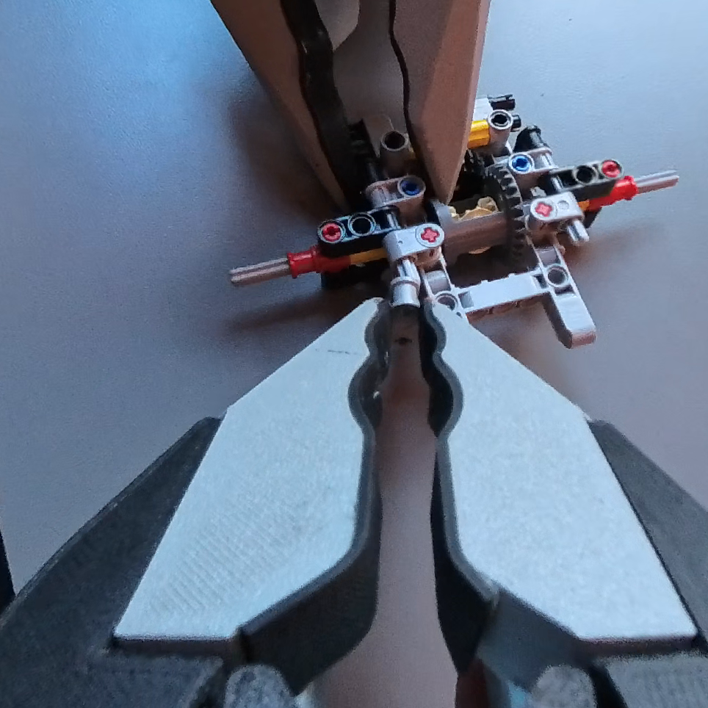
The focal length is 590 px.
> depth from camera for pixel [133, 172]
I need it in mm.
Pixel [133, 172] sits about 183 millimetres away.
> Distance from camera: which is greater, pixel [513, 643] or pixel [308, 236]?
Probably pixel [308, 236].
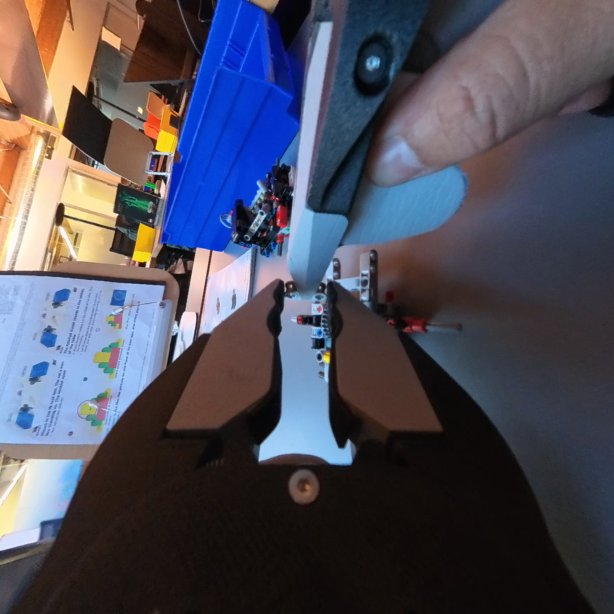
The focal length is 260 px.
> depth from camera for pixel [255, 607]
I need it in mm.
Pixel [255, 607] sits about 37 millimetres away.
